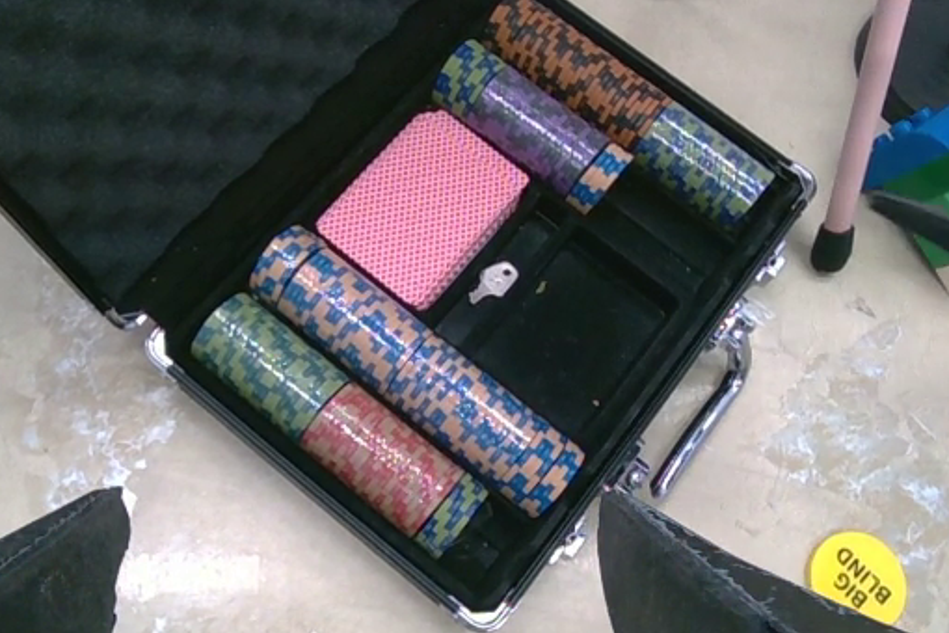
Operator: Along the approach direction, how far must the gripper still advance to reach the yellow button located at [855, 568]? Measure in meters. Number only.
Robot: 0.112
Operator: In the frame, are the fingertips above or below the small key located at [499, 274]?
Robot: below
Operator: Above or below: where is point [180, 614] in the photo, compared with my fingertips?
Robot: below
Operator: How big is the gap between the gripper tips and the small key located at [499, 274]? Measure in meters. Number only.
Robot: 0.292
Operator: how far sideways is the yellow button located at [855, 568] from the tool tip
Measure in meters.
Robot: 0.235 to the right
